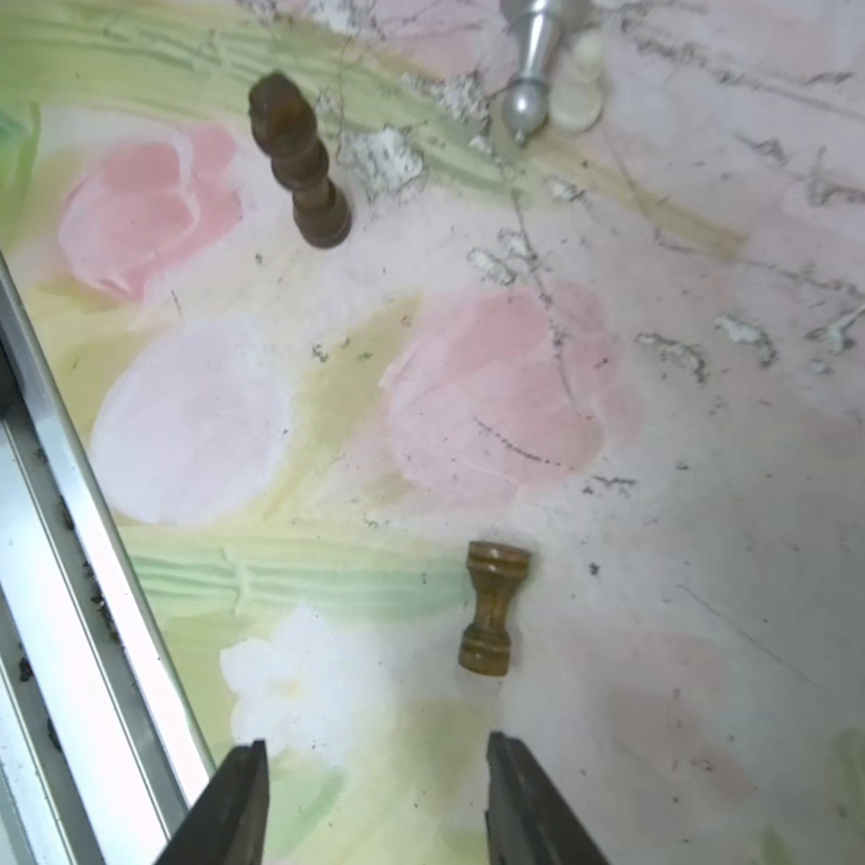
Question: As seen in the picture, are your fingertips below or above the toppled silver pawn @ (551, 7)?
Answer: The fingertips appear below the toppled silver pawn @ (551, 7) in the picture.

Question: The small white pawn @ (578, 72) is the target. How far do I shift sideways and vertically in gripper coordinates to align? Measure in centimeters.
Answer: Move the gripper 6.2 centimeters right and 11.0 centimeters up.

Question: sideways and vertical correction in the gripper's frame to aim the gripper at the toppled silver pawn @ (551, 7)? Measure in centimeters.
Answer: Move 4.9 centimeters right and 12.3 centimeters up.

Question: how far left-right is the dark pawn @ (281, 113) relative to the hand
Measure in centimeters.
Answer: Something like 2.1 centimeters left.

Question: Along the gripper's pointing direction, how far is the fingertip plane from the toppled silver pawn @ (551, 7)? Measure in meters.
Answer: 0.126 meters.

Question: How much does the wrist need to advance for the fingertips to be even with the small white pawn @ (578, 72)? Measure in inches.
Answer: It's 5.4 inches.

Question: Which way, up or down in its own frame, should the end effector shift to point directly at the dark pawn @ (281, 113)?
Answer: In the gripper's own frame, pointing straight at the dark pawn @ (281, 113) requires the gripper to move up.

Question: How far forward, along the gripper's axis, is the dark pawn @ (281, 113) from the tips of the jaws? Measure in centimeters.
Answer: 8.2 centimeters from the fingertips.

